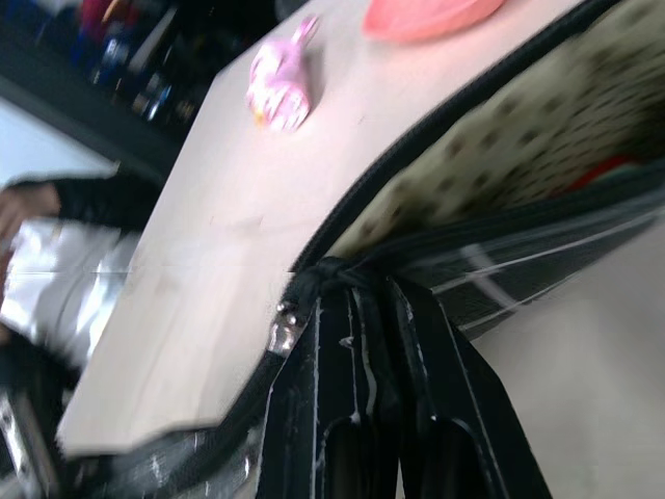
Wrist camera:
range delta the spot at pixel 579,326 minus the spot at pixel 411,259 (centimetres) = 7
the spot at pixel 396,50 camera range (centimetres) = 35
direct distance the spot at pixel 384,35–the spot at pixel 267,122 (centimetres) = 14
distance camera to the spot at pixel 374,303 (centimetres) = 8
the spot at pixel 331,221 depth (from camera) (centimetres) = 8
